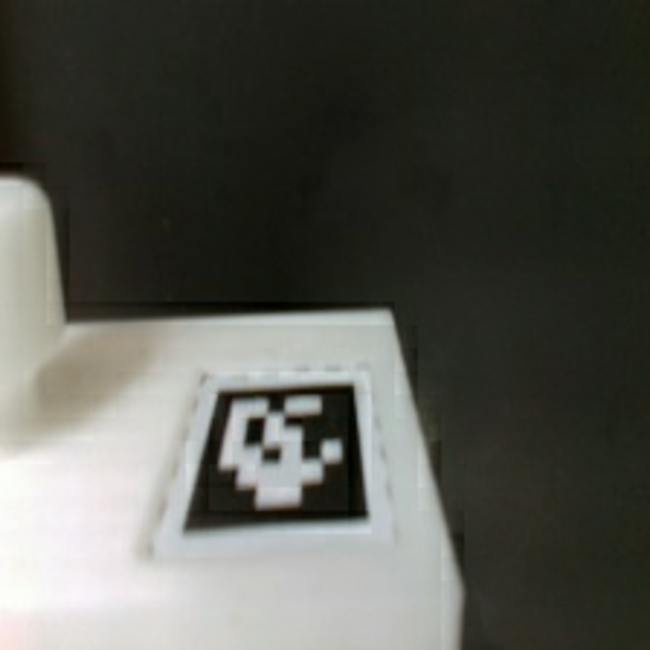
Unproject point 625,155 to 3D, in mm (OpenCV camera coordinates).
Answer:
(84, -26, 131)

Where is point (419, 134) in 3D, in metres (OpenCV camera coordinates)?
(0.025, -0.029, 0.128)

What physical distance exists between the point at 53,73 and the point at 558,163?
0.14 meters

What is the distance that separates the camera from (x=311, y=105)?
0.414 feet

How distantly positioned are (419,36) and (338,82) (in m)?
0.02

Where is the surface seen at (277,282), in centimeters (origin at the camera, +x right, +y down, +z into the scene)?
(-1.6, -0.6, 13.7)

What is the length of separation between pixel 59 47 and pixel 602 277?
15.8 centimetres

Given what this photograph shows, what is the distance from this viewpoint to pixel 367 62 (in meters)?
0.12

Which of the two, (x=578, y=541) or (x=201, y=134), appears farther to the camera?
(x=578, y=541)

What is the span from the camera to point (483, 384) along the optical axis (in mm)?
146

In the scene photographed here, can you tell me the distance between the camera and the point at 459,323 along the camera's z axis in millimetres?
141

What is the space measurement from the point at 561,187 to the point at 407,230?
0.04 meters

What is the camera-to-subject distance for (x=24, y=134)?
12.6 centimetres

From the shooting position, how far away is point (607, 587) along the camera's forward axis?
163mm

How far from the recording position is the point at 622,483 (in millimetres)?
154

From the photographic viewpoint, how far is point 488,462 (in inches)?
5.96

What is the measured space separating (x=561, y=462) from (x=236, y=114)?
4.74 inches

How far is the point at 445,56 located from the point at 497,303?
4.5 cm

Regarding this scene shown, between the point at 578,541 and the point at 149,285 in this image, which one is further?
the point at 578,541

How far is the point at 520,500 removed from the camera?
0.15 m
